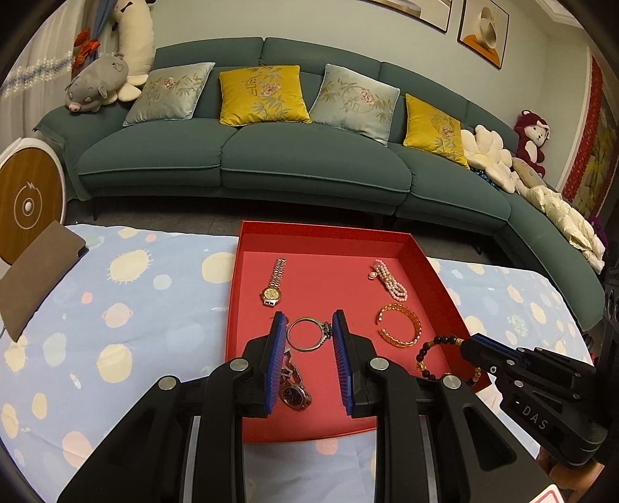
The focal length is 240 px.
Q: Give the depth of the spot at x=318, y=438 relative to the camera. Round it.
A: around 16 centimeters
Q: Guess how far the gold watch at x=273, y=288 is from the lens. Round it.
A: around 27 centimeters
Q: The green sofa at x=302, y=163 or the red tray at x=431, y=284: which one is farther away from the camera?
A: the green sofa
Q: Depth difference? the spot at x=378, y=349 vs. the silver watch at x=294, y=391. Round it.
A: around 6 centimeters
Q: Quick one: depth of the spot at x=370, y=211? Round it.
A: around 94 centimeters
